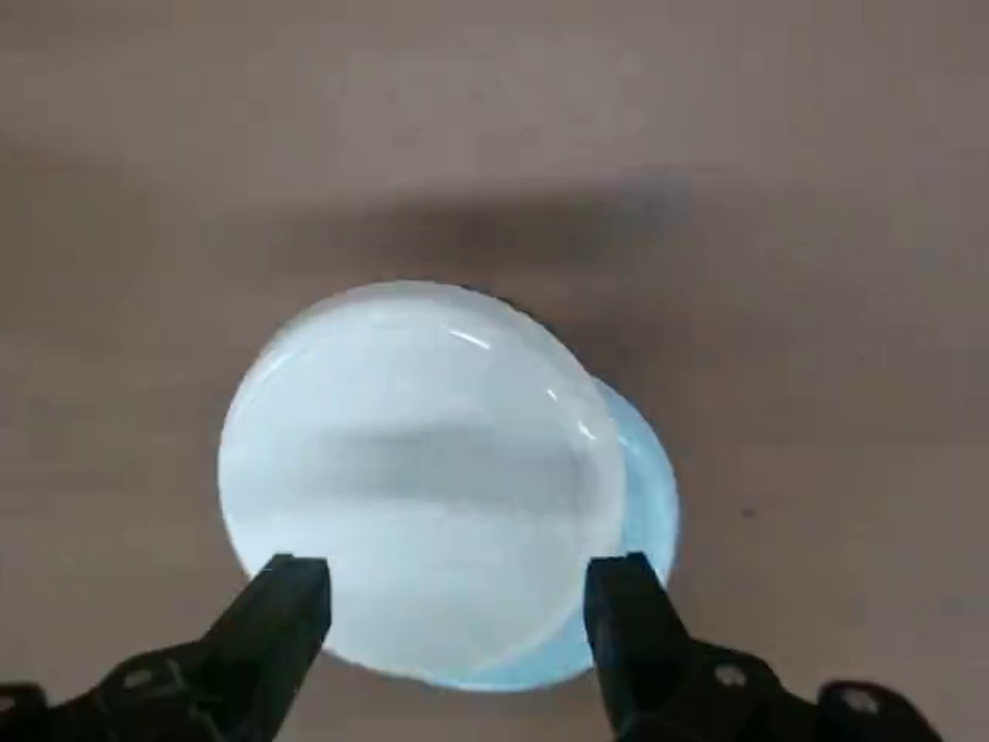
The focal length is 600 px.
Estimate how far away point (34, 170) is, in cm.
24.8
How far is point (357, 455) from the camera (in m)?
0.239
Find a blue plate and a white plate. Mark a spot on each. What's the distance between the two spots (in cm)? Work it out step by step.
Blue plate: pixel (651, 529), depth ≈ 27.0 cm
White plate: pixel (418, 439), depth ≈ 23.5 cm
Difference across the image ≈ 11.0 cm
Depth difference = 27.0 - 23.5 = 3.5 cm
Total distance = √(difference across the image² + depth difference²) = √(11.0² + 3.5²) = 11.5 cm
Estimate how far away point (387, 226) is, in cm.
25.2
